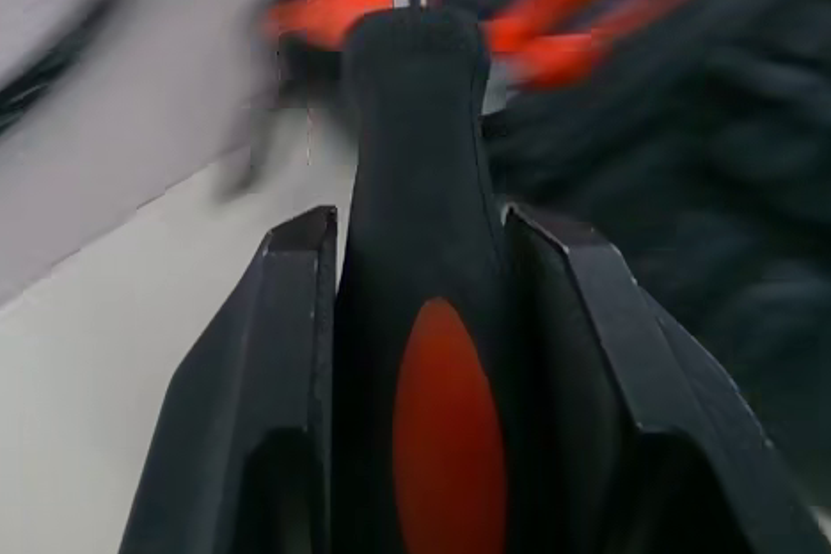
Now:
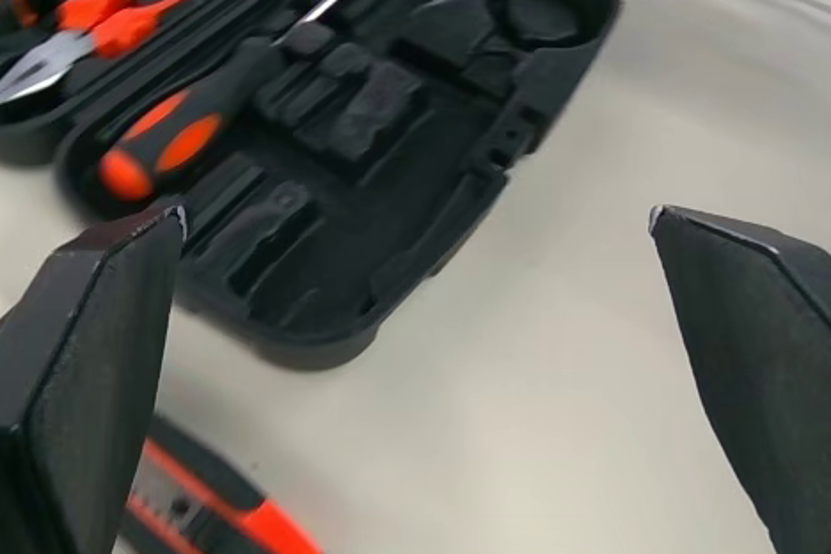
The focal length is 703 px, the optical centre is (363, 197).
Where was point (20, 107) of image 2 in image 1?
hidden
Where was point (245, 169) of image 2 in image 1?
[712, 236]
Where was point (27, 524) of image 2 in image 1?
on the gripper
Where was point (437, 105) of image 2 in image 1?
out of view
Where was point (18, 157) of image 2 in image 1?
hidden
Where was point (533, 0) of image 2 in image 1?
out of view
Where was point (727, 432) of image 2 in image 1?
on the gripper
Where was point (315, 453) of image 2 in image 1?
out of view
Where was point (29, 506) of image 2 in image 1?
on the gripper
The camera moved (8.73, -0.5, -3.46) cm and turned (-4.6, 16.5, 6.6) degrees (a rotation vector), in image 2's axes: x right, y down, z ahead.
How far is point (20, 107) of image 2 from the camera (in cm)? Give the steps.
Same point in image 1: hidden, so can't triangulate
Estimated depth ≈ 28.0 cm
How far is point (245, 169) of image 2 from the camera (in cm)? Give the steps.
Same point in image 1: (712, 236)
Lens distortion: small
With the camera's turn undone = (712, 236) rotated by (4.6, -16.5, -6.6) degrees = (485, 153)
Shift in x = 485 - 245 = 240 px
Pixels from centre = 485 - 363 = 122 px
Depth = (focal length · move right - pixels from centre · move ahead) / shift = (703 · 8.73 - 122 · (-3.46)) / 240 = (6137.19 - (-422.12)) / 240 = 6559.31 / 240 = 27.3 cm
